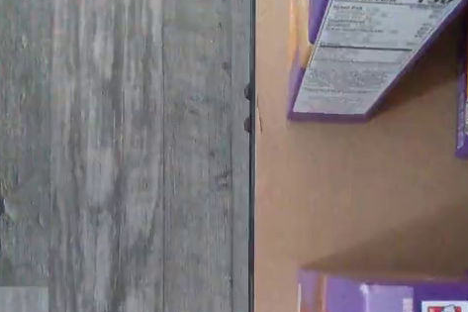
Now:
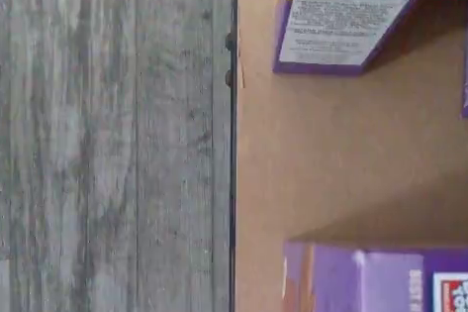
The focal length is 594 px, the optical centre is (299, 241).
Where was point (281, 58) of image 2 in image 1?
[295, 109]
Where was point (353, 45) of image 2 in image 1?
[358, 99]
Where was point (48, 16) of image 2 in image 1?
[85, 68]
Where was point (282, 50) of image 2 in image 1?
[296, 103]
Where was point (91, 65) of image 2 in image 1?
[123, 111]
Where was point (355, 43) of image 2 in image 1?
[360, 98]
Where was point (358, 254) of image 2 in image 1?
[363, 285]
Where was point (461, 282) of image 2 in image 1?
[443, 308]
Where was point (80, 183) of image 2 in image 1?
[113, 217]
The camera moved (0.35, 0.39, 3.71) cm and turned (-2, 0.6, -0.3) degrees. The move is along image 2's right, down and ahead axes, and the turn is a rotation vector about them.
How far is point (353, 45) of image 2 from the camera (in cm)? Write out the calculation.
Match in image 1: (358, 99)
Lens distortion: small
Without the rotation = (358, 99) rotated by (2, -0.6, 0.3) degrees = (353, 77)
Shift in y = 77 - 45 = 32 px
Pixels from centre = 77 - 241 = -164 px
Depth = (focal length × move down - pixels from centre × move ahead) / shift = (594 × 0.39 - (-164) × 3.71) / 32 = (231.66 - (-608.44)) / 32 = 840.1 / 32 = 26.3 cm
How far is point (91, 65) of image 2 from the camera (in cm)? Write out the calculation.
Match in image 1: (123, 111)
Lens distortion: small
Without the rotation = (123, 111) rotated by (2, -0.6, 0.3) degrees = (115, 88)
Shift in x = 115 - 91 = 24 px
Pixels from centre = 115 - 299 = -184 px
Depth = (focal length × move right - pixels from centre × move ahead) / shift = (594 × 0.35 - (-184) × 3.71) / 24 = (207.9 - (-682.64)) / 24 = 890.54 / 24 = 37.1 cm
